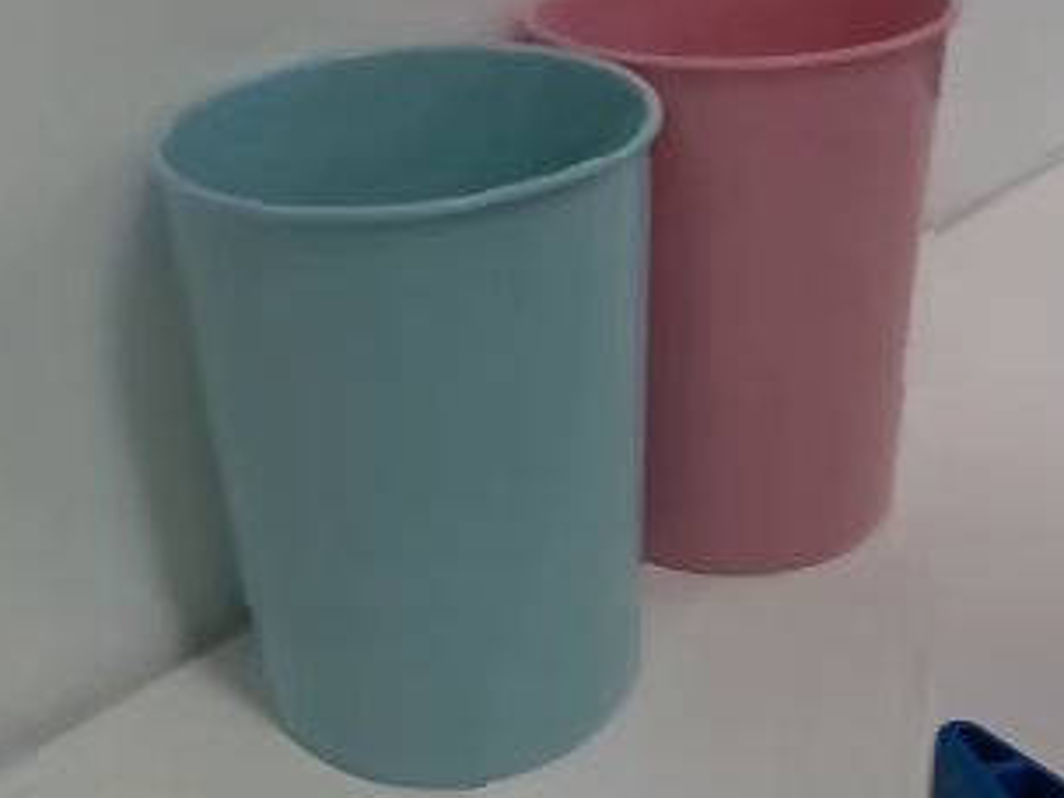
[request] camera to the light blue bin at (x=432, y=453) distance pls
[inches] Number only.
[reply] 16.6
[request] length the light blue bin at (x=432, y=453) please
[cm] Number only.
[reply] 26.9
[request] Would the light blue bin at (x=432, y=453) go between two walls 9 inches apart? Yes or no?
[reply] Yes
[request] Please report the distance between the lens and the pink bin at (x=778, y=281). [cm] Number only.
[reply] 51.2
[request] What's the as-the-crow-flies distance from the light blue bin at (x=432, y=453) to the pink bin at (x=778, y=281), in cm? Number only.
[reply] 16.8
